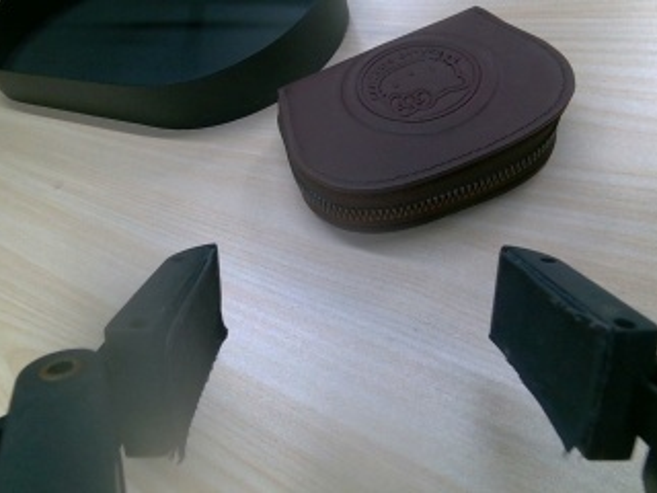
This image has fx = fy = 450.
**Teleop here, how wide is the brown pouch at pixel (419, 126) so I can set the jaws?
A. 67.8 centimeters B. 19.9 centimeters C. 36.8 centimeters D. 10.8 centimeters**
D

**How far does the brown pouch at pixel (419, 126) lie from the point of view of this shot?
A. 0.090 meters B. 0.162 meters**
B

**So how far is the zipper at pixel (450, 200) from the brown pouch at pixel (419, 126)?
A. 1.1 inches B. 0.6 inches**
A

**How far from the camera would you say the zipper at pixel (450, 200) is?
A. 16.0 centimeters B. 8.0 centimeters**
A

